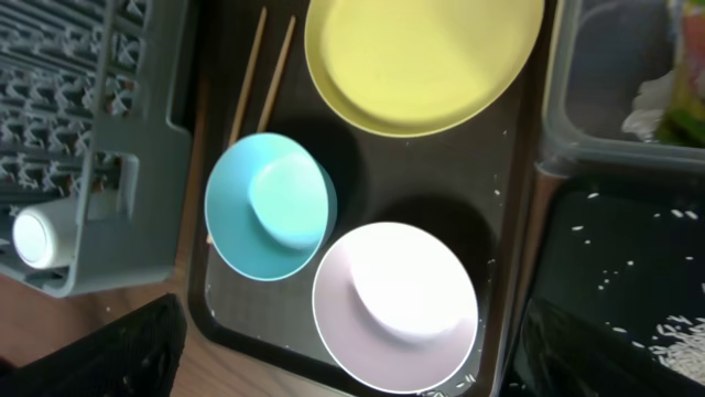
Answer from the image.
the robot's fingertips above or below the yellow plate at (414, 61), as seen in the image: below
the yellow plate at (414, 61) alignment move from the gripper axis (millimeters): 52 to the right, then 51 up
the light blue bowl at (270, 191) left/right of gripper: left
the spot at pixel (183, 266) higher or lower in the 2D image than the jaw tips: higher
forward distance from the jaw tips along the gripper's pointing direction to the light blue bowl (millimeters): 239
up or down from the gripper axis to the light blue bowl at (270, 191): down
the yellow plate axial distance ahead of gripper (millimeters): 240
